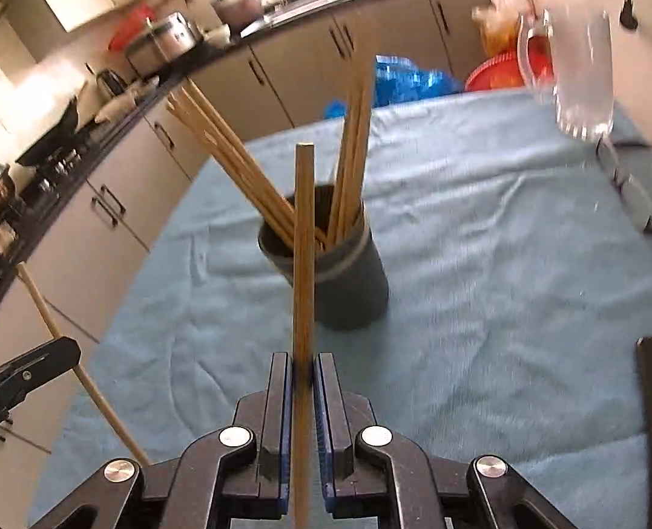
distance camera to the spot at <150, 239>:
123 centimeters
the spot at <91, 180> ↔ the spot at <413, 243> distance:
108 centimeters
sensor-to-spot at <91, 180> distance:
99 centimeters
